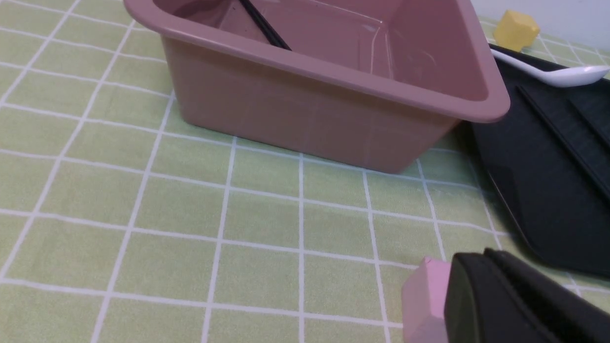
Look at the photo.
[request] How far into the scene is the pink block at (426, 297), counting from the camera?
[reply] approximately 0.231 meters
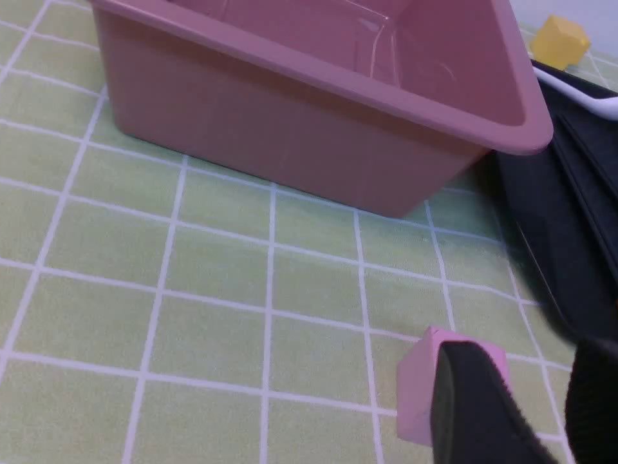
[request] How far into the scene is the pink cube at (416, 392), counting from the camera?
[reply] approximately 0.241 meters
